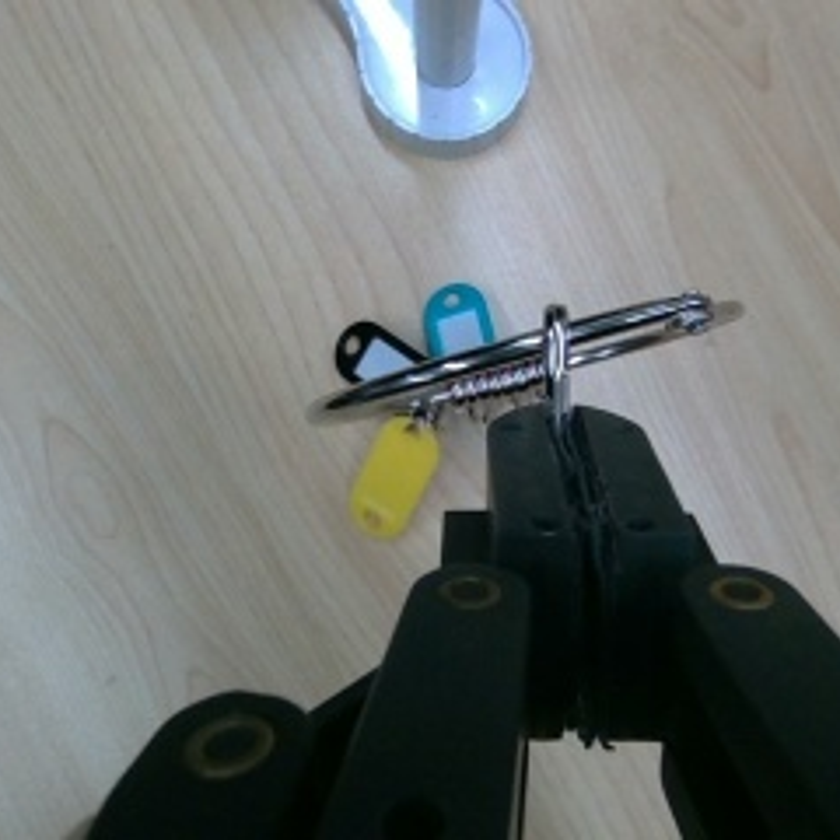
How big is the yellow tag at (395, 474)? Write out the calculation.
True size ≈ 3.9 cm
Endpoints: (368, 529), (420, 426)
Size in the image = √((420 − 368)² + (529 − 426)²) = 115 px
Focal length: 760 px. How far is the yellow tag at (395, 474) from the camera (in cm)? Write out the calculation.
Distance from the camera = focal length × true size / size in the image = 760 × 3.9 / 115 = 25.8 cm
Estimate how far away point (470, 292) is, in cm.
25.6
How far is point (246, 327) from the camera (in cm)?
25.8
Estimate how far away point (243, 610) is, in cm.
25.6
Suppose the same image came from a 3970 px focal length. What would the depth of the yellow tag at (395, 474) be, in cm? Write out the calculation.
Distance from the camera = focal length × true size / size in the image = 3970 × 3.9 / 115 = 134.6 cm
